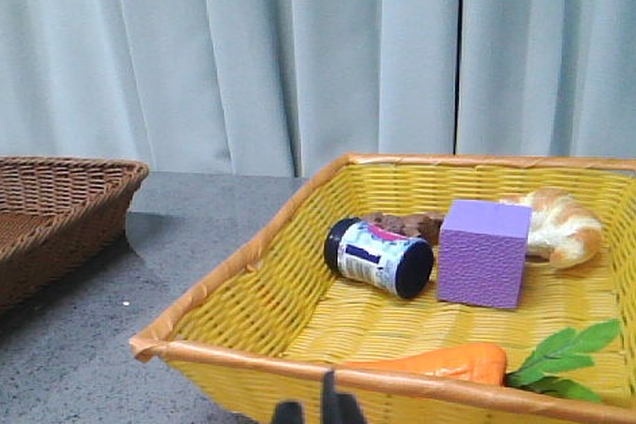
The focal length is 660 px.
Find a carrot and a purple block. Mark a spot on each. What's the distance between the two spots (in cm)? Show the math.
Carrot: pixel (478, 361), depth ≈ 35.6 cm
Purple block: pixel (485, 235), depth ≈ 47.0 cm
Gap across the image ≈ 8.0 cm
Depth gap = 47.0 − 35.6 = 11.4 cm
Distance = √(gap across the image² + depth gap²) = √(8.0² + 11.4²) = 13.9 cm
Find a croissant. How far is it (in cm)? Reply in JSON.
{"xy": [566, 232], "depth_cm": 52.0}
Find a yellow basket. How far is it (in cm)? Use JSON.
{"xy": [259, 330], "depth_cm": 44.4}
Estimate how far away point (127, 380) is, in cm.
45.4
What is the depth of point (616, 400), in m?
0.383
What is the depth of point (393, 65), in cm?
72.8
